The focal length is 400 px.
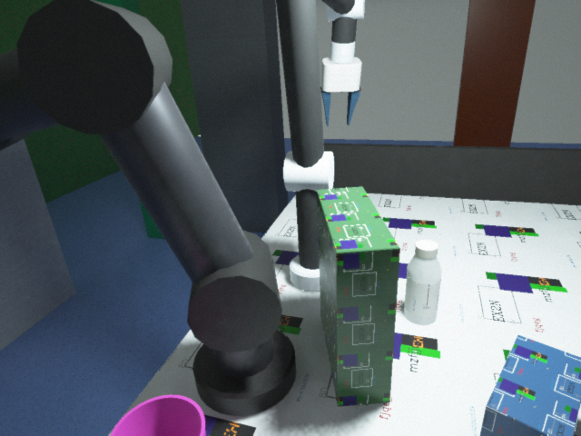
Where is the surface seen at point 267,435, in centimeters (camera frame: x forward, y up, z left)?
(44.1, -23.9, 2.5)

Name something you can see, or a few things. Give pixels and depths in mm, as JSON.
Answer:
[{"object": "bottle", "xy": [423, 284], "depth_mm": 559}, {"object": "box", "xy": [357, 294], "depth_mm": 404}]

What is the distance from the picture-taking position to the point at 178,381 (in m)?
0.519

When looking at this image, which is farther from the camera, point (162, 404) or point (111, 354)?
point (111, 354)

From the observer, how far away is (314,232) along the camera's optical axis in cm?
64.8

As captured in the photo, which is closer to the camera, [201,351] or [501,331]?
[201,351]

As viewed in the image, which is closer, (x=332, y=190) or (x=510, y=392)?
(x=510, y=392)

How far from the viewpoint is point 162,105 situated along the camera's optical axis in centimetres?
35.3

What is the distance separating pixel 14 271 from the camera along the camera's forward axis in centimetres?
178.8

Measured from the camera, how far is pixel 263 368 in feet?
1.577

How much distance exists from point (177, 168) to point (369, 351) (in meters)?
0.276

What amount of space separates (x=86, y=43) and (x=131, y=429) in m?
0.329

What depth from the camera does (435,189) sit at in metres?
1.010

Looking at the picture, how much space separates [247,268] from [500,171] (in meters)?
0.775

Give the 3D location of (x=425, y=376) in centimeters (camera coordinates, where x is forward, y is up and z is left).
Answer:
(50.3, -19.8, -16.9)

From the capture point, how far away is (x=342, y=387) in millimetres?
456

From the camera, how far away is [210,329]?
41.9 cm

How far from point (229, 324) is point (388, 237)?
188 mm
